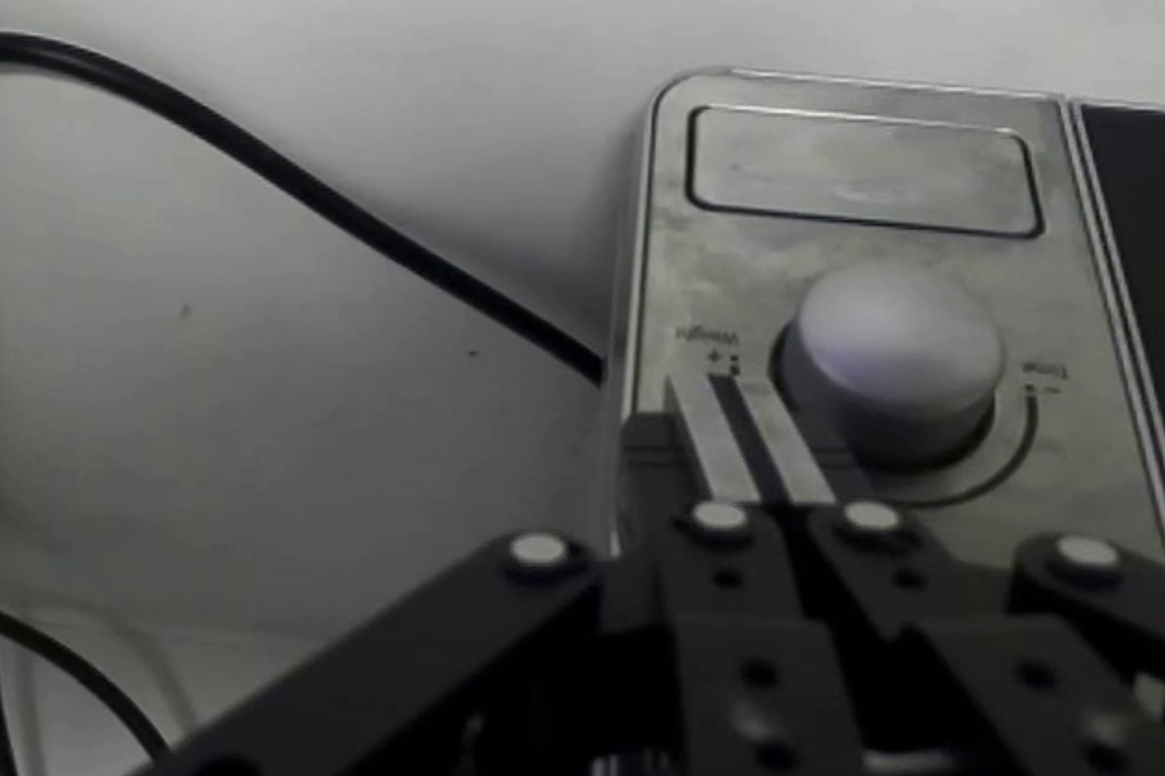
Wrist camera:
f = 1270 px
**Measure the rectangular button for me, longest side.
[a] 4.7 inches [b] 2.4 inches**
[b] 2.4 inches

